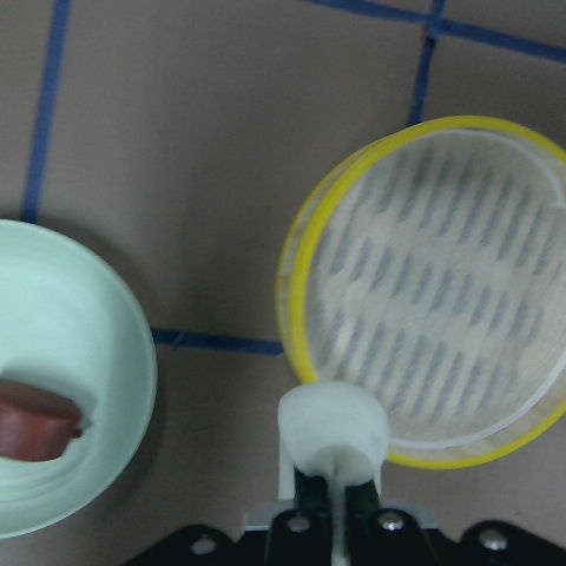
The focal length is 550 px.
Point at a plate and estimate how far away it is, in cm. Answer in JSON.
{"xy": [8, 300], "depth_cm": 33.0}
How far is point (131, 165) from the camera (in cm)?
33.4
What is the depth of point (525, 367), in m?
0.367
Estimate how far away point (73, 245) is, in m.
0.325
